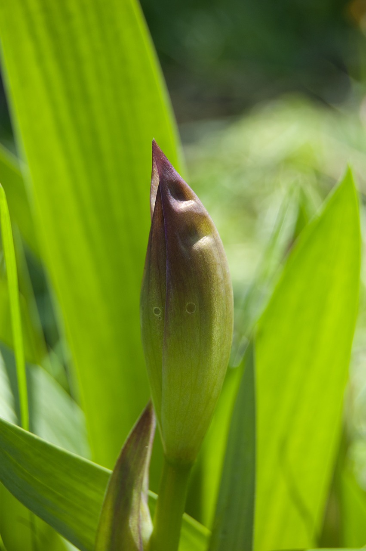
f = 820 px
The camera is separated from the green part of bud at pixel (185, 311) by 0.15 m.
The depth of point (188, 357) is 0.15 m.
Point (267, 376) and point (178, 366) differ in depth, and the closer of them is point (178, 366).
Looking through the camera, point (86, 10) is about 0.20 m away.
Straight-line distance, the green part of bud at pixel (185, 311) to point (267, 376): 0.08 m.
